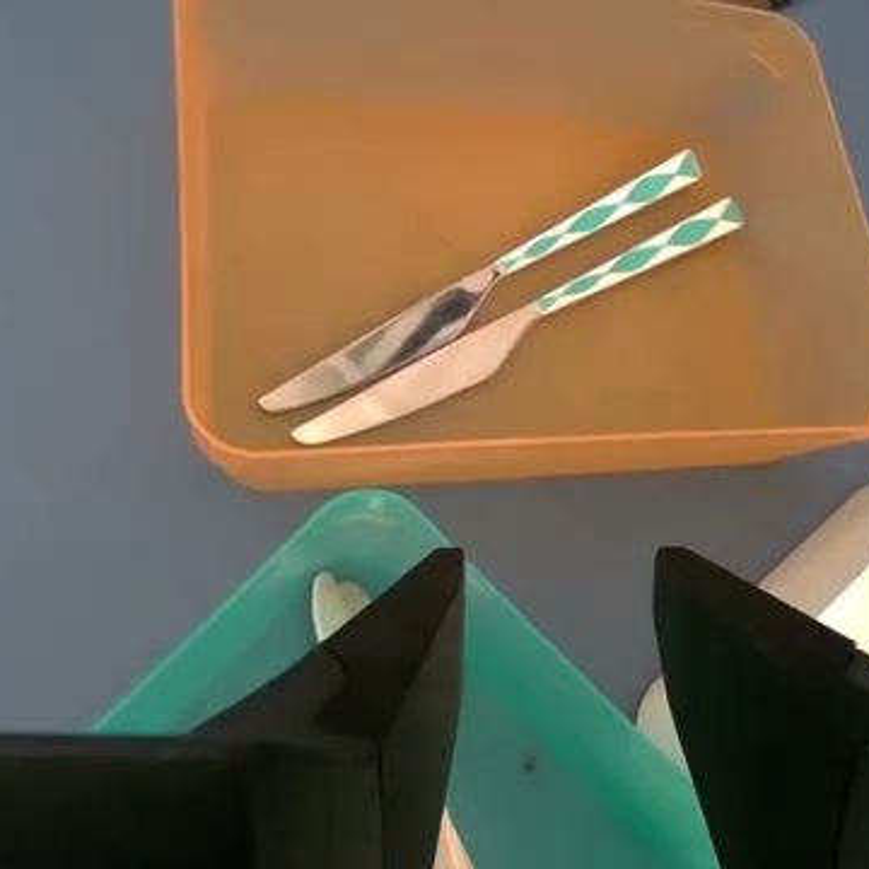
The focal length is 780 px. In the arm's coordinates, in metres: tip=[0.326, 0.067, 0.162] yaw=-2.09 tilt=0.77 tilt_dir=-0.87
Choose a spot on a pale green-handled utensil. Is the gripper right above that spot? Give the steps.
Pale green-handled utensil: pixel (469, 360)
Where the gripper would land: (357, 672)
Gap right in the picture ≈ 0.034 m
Gap up in the picture ≈ 0.116 m
Picture right, in the arm's axes = (cos(yaw), sin(yaw)) = (cos(-2.09), sin(-2.09)) = (-0.496, -0.868)
Picture up, in the arm's axes = (-sin(yaw), cos(yaw)) = (0.868, -0.496)
Move = gap right × picture right + gap up × picture up = 0.034 × (-0.496, -0.868) + 0.116 × (0.868, -0.496) = (0.084, -0.087) m
Target = tip + move = (0.326, 0.067) + (0.084, -0.087) = (0.410, -0.020) m
Distance to move = √(0.084² + (-0.087)²) = 0.121 m
Lined up (within 0.02 m)? 0.121 ≥ 0.02, so no
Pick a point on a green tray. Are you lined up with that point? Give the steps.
Green tray: pixel (570, 797)
Where the gripper would land: (357, 672)
Gap right in the picture ≈ 0.073 m
Gap up in the picture ≈ -0.040 m
Picture right, in the arm's axes = (cos(yaw), sin(yaw)) = (cos(-2.09), sin(-2.09)) = (-0.496, -0.868)
Picture up, in the arm's axes = (-sin(yaw), cos(yaw)) = (0.868, -0.496)
Move = gap right × picture right + gap up × picture up = 0.073 × (-0.496, -0.868) + (-0.040) × (0.868, -0.496) = (-0.071, -0.044) m
Target = tip + move = (0.326, 0.067) + (-0.071, -0.044) = (0.255, 0.023) m
Distance to move = √((-0.071)² + (-0.044)²) = 0.084 m
Lined up (within 0.02 m)? 0.084 ≥ 0.02, so no
